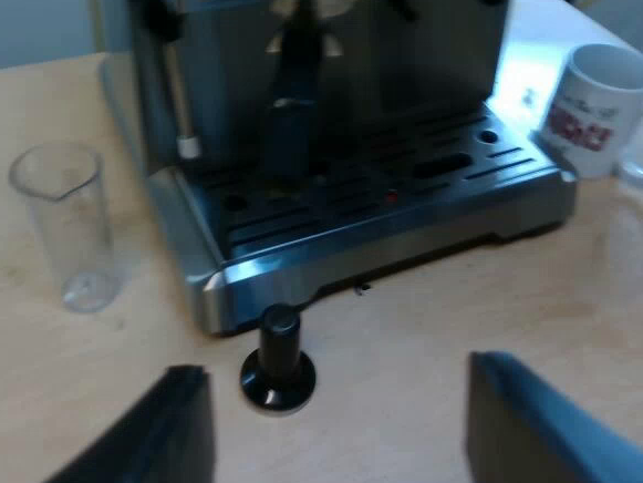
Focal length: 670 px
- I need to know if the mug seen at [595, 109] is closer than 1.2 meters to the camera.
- Yes.
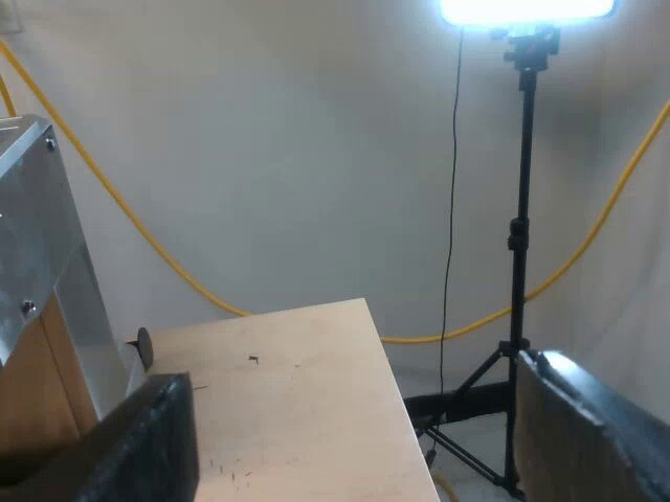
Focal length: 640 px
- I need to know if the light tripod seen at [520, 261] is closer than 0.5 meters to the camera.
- No.
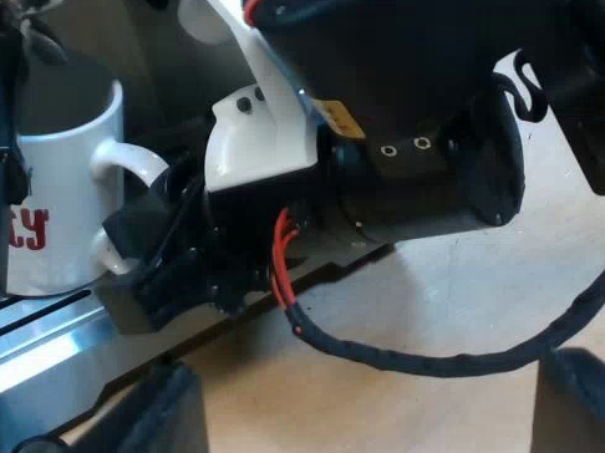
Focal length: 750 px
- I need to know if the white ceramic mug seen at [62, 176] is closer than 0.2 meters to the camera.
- No.
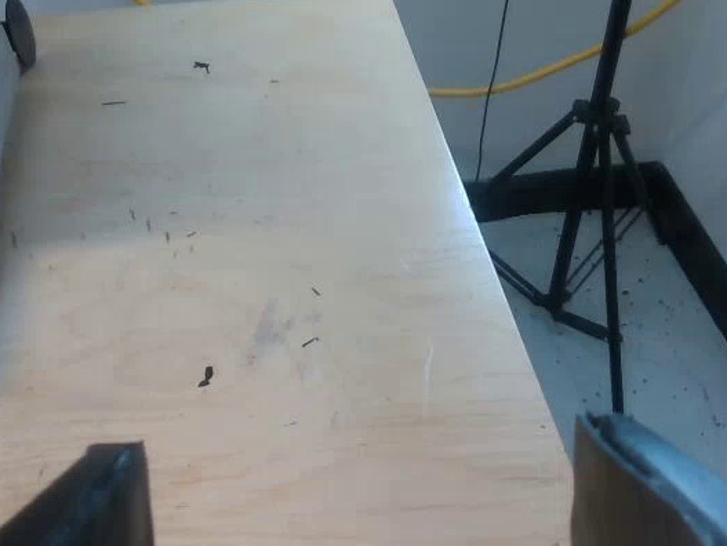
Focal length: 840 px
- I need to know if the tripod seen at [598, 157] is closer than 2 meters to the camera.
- Yes.
